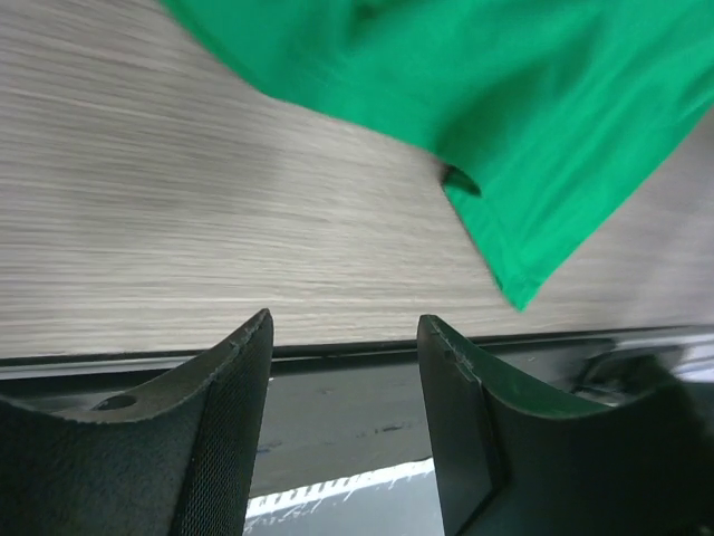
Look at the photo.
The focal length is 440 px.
<question>Which is further into the scene, the green cloth seen at <502, 112> or the spot at pixel <20, 395>?</question>
<answer>The green cloth seen at <502, 112>.</answer>
<question>Which is further into the scene, the spot at pixel <12, 328> or the spot at pixel <123, 59>?</question>
<answer>The spot at pixel <12, 328>.</answer>
<question>Which is further into the scene, the spot at pixel <629, 87> or the spot at pixel <64, 189>?</question>
<answer>The spot at pixel <629, 87>.</answer>
<question>Which is further into the scene, the spot at pixel <200, 42> or the spot at pixel <331, 391>?</question>
<answer>The spot at pixel <331, 391>.</answer>
<question>The green cloth seen at <502, 112> and the spot at pixel <200, 42>: distance?</question>
<answer>14.0cm.</answer>
<question>The spot at pixel <629, 87> is how far from the spot at pixel <123, 59>?</question>
<answer>25.4cm.</answer>
